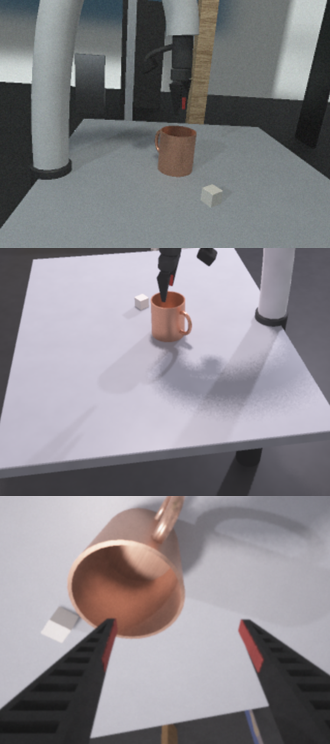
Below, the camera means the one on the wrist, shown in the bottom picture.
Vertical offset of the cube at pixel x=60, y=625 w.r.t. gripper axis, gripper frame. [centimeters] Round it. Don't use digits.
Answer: Down: nine centimetres
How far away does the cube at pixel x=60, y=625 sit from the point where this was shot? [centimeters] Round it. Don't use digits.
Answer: Twenty-seven centimetres
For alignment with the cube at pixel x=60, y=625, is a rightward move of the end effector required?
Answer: No
